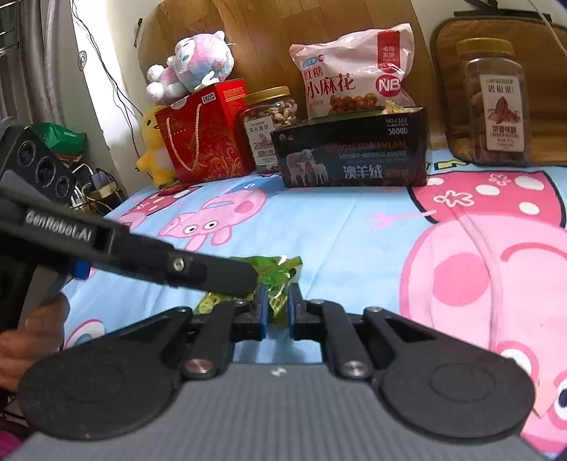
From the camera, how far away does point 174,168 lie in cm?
59.7

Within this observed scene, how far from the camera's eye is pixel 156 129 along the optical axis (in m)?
0.570

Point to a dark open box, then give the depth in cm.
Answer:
[354,156], 29.5 cm

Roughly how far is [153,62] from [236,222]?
2.140 feet

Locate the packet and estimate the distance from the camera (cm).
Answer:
(279, 279), 15.0 cm

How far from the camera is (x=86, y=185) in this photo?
73.6 cm

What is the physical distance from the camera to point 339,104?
40.3 cm

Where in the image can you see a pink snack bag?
(354, 71)

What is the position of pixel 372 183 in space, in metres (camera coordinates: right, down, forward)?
(0.113, -0.053, 0.299)

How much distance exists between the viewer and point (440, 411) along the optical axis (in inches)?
1.38

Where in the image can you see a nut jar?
(270, 124)

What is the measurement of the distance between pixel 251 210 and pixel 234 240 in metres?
0.069

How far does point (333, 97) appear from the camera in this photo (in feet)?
1.328

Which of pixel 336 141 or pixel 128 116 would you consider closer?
pixel 336 141

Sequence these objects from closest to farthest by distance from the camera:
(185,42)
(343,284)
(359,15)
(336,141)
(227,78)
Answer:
1. (343,284)
2. (336,141)
3. (359,15)
4. (185,42)
5. (227,78)

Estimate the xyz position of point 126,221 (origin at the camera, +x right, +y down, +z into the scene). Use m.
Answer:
(-0.308, -0.014, 0.477)

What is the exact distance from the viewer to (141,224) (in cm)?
42.3

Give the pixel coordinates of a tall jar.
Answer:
(496, 106)

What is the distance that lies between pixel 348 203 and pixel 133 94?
858mm

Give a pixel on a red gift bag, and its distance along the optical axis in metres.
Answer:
(201, 138), 0.515 metres

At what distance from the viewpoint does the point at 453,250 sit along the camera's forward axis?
0.159m

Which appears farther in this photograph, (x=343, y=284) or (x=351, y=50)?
(x=351, y=50)

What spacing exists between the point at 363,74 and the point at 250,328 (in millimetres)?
427
